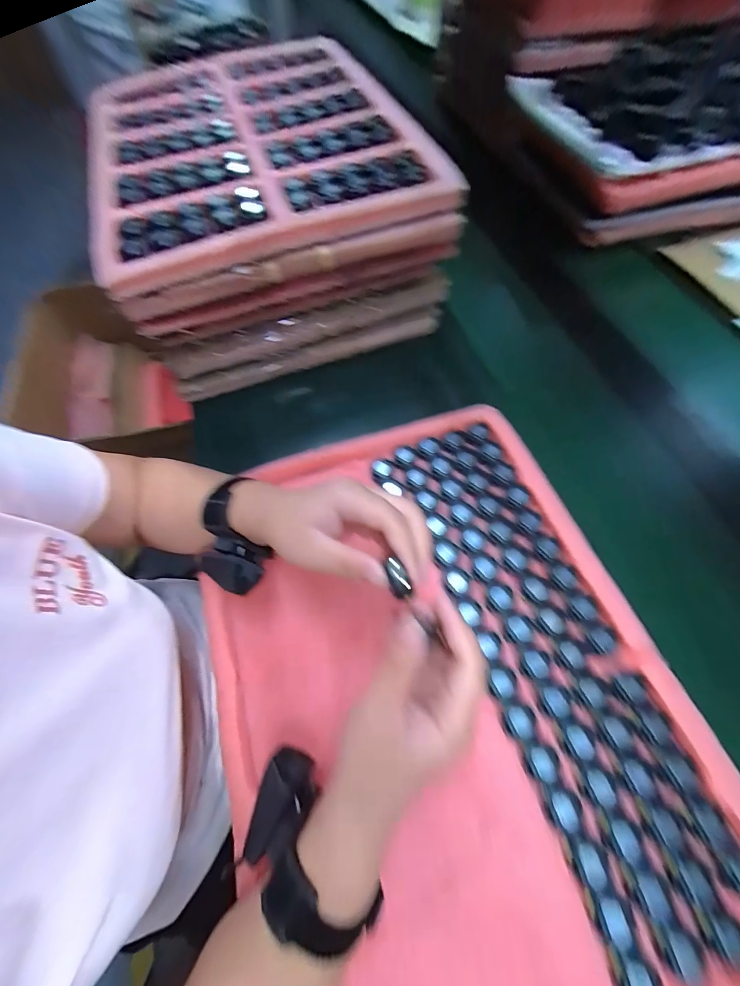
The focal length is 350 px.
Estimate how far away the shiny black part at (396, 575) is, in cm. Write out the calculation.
Edge pixels: (388, 556), (406, 600)
Physical size ~ 2.9 cm
Size in the image = sqrt((406 - 388)**2 + (600 - 556)**2) = 48 px
Depth = focal length * physical size / size in the image = 350 * 2.9 / 48 = 21.1 cm
